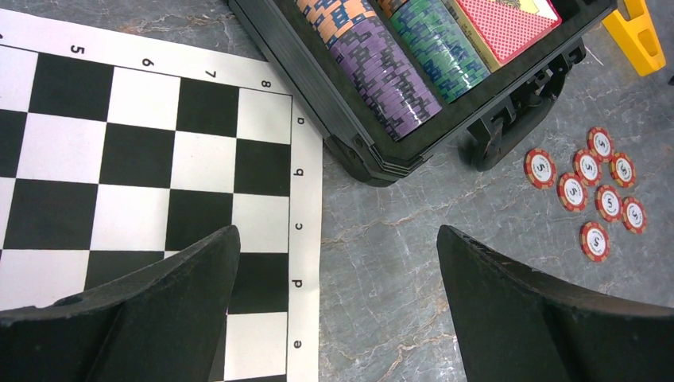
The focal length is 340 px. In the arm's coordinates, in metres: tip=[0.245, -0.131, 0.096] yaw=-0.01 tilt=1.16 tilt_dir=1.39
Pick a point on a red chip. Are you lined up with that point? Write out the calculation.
Red chip: pixel (586, 162)
Going straight down, the gripper lands at: (292, 249)
Gap right in the image ≈ 0.308 m
Gap up in the image ≈ 0.095 m
Image right, in the arm's axes = (cos(yaw), sin(yaw)) = (cos(-0.01), sin(-0.01)) = (1.000, -0.010)
Image up, in the arm's axes = (-sin(yaw), cos(yaw)) = (0.010, 1.000)
Move = gap right * image right + gap up * image up = 0.308 * (1.000, -0.010) + 0.095 * (0.010, 1.000) = (0.309, 0.092) m
Goal = tip + move = (0.245, -0.131) + (0.309, 0.092) = (0.554, -0.039) m
Length of the move = sqrt(0.309^2 + 0.092^2) = 0.322 m
Lined up (within 0.02 m)? 0.322 >= 0.02, so no
